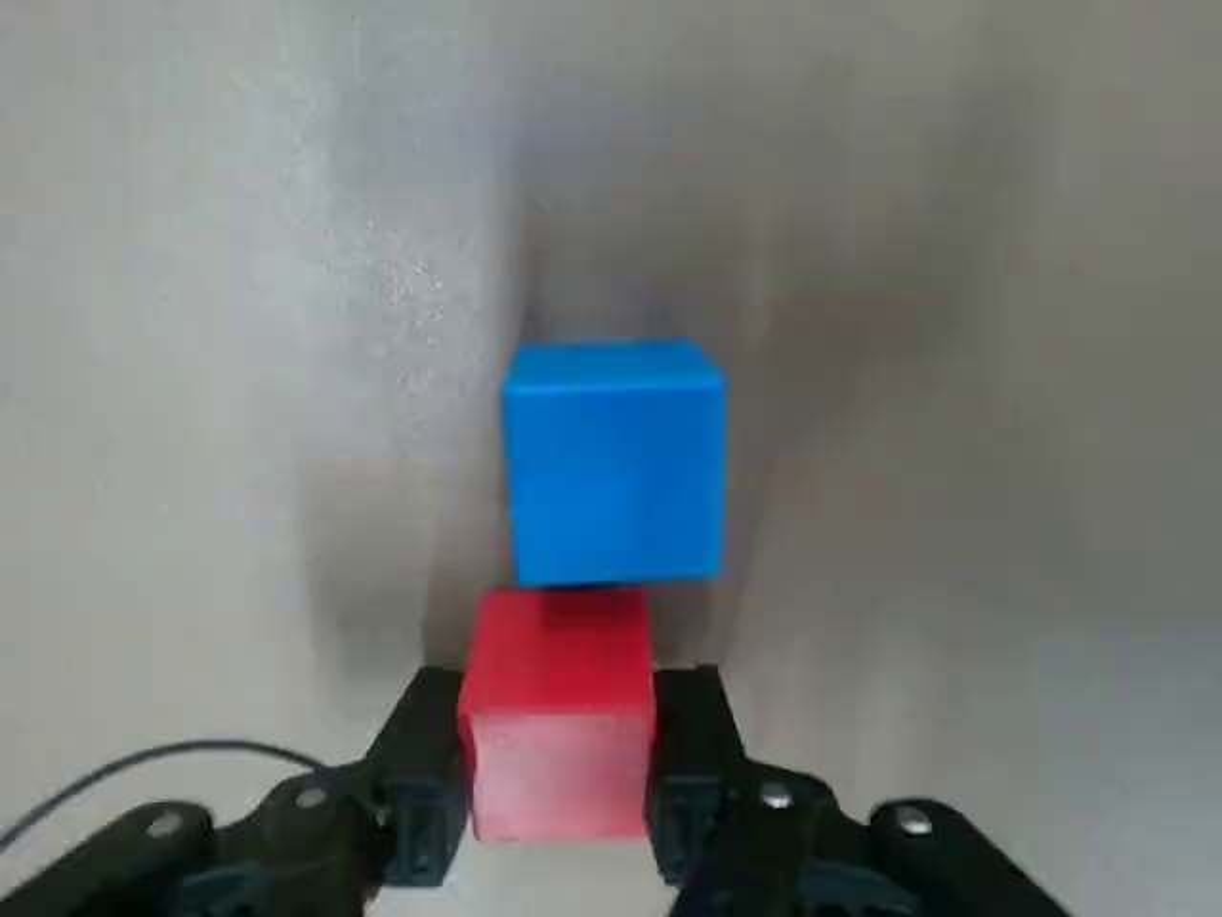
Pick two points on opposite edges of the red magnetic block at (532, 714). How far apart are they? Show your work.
True size ~ 3.2 cm
Edges: (459, 714), (653, 714)
Size in the image = 653 - 459 = 194 px
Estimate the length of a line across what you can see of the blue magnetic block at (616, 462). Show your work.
True size ~ 3.5 cm
Edges: (507, 466), (725, 460)
Size in the image = sqrt((725 - 507)**2 + (466 - 460)**2) = 218 px
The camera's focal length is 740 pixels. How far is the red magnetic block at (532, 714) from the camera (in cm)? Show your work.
Depth = focal length * true size / size in the image = 740 * 3.2 / 194 = 12.2 cm
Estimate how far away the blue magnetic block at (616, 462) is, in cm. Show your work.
Depth = focal length * true size / size in the image = 740 * 3.5 / 218 = 11.9 cm
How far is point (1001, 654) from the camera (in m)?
0.176
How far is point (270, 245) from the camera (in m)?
0.138
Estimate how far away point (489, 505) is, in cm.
15.7
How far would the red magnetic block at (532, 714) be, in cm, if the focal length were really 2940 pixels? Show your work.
Depth = focal length * true size / size in the image = 2940 * 3.2 / 194 = 48.5 cm
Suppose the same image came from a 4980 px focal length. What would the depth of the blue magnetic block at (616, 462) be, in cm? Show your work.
Depth = focal length * true size / size in the image = 4980 * 3.5 / 218 = 80.0 cm
